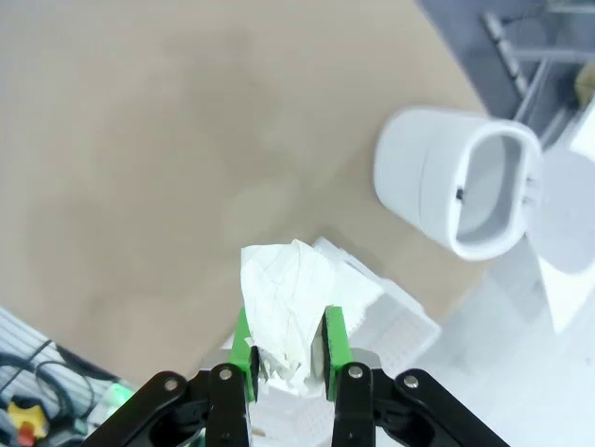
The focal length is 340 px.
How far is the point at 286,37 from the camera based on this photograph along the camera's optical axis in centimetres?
30.4

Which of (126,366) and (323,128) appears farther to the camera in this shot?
(126,366)

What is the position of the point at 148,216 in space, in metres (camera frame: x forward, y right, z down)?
(0.330, -0.153, -0.008)

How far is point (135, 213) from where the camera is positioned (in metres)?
0.325

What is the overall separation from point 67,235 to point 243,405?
1.052 ft

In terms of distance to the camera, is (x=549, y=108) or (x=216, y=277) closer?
(x=216, y=277)

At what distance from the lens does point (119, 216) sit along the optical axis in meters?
0.321

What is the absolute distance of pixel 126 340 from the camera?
14.72 inches

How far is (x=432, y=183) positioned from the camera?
281mm

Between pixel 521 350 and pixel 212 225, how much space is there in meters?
1.379

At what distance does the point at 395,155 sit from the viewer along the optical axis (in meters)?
0.334

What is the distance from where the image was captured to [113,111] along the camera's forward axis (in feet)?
0.927

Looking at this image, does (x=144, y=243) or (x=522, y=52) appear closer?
(x=144, y=243)

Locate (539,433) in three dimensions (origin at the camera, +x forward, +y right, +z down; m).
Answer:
(0.886, 0.917, 0.782)

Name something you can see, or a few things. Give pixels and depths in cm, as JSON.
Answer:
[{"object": "white bin", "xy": [456, 183], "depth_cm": 25.8}, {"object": "crumpled paper", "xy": [283, 304], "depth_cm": 12.6}]

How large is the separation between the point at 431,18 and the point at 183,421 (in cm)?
157.6

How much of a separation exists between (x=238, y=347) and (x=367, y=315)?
379 millimetres

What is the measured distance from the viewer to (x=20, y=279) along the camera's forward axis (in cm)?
30.4
